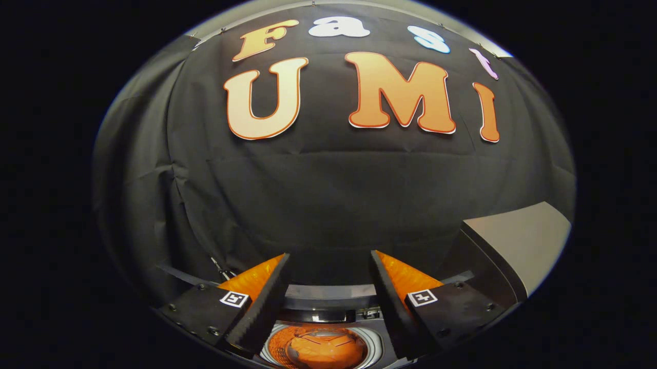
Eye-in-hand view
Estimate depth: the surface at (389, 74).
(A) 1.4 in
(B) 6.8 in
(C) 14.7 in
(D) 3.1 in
(C)
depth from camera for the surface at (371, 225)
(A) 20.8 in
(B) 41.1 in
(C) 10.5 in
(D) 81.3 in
(A)
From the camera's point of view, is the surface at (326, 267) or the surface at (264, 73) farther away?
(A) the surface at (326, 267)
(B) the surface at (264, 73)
(A)
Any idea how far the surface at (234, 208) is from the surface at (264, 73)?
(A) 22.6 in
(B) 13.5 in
(A)
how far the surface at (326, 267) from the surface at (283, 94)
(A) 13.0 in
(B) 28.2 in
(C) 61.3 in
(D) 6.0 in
(B)
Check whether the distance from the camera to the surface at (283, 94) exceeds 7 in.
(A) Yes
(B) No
(A)
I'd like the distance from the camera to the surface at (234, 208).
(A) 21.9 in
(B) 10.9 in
(A)
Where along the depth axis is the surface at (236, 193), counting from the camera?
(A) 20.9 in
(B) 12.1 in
(A)
